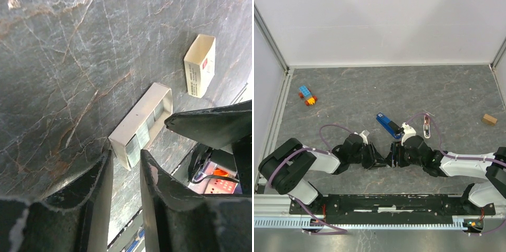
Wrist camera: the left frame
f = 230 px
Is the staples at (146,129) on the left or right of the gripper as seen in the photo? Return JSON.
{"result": "right"}

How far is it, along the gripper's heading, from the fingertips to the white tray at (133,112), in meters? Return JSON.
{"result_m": 0.02}

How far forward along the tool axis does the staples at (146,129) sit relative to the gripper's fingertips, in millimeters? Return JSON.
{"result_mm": 17}

